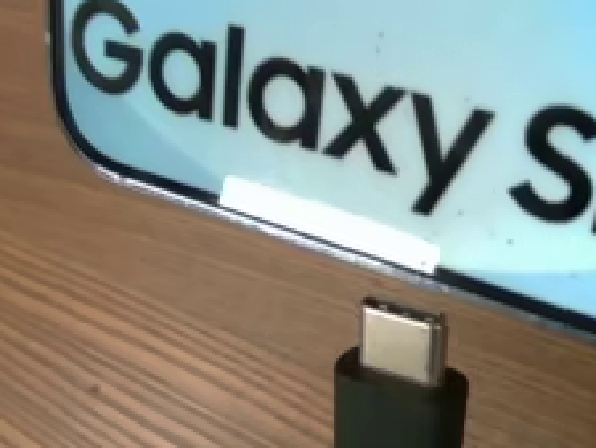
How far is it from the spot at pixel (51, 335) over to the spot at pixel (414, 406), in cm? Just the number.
32.8
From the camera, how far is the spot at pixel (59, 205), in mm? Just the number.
377
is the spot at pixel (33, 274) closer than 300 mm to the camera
no
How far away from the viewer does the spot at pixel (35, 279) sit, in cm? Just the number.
38.7
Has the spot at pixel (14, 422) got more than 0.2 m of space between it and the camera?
yes
